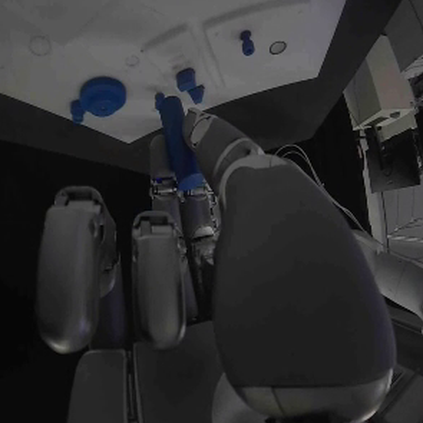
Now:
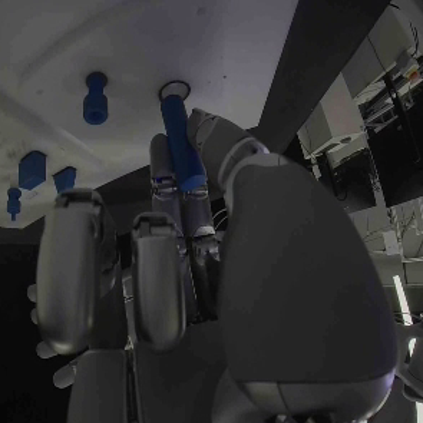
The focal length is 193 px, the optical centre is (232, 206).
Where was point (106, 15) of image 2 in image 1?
[261, 7]
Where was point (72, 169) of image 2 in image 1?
[202, 88]
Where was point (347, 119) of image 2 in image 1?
[396, 93]
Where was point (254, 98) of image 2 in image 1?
[317, 57]
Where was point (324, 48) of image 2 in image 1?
[360, 29]
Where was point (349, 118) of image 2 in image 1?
[398, 91]
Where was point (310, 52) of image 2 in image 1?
[351, 31]
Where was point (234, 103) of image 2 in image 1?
[305, 60]
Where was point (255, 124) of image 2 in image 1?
[315, 75]
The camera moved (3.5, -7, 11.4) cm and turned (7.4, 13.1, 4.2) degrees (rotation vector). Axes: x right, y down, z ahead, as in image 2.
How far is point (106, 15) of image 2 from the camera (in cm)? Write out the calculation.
Same point in image 1: (261, 7)
Lens distortion: too large to triangulate
Depth ≈ 5.6 cm
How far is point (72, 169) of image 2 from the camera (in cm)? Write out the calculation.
Same point in image 1: (202, 88)
Lens distortion: too large to triangulate
Depth ≈ 13.6 cm
